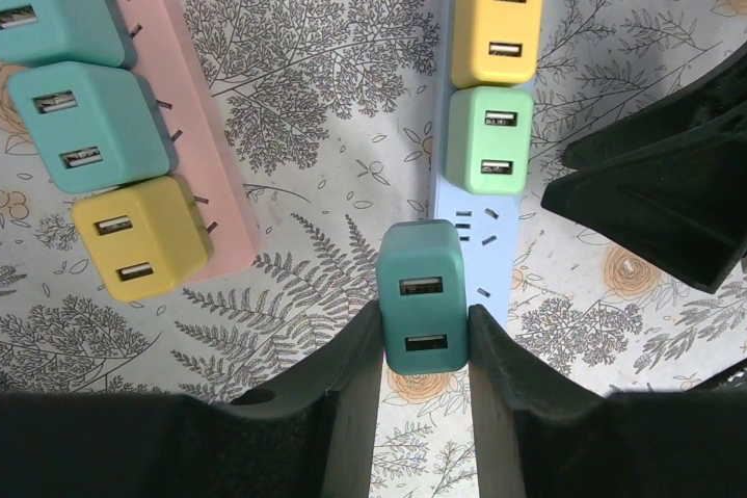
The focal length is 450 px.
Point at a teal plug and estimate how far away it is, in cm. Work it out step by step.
Location: (421, 281)
Endpoints: (379, 301), (464, 293)
Size in pixels = √((464 − 379)² + (301 − 293)²) = 85 px
Real size ≈ 2.5 cm
Distance from the camera = focal length × real size / size in pixels = 450 × 2.5 / 85 = 13.2 cm
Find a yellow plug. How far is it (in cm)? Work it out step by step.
Location: (139, 226)
Endpoints: (92, 258), (200, 216)
Size in pixels = √((200 − 92)² + (258 − 216)²) = 116 px
Real size ≈ 4.4 cm
Distance from the camera = focal length × real size / size in pixels = 450 × 4.4 / 116 = 17.1 cm
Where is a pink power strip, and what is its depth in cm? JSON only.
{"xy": [167, 67], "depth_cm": 18.4}
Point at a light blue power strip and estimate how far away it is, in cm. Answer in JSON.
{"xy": [482, 215], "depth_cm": 22.3}
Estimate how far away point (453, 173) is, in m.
0.187
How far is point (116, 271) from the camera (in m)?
0.161
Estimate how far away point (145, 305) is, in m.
0.236
